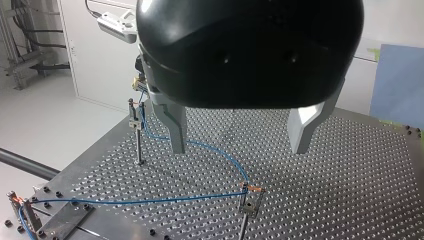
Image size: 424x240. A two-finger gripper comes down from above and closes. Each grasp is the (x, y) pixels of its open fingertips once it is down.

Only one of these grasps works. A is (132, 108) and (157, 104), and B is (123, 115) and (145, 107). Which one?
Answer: B

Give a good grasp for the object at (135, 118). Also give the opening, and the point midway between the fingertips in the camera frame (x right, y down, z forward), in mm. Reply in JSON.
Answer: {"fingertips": [[127, 116], [146, 110]], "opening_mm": 43, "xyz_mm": [-162, -34, 632]}

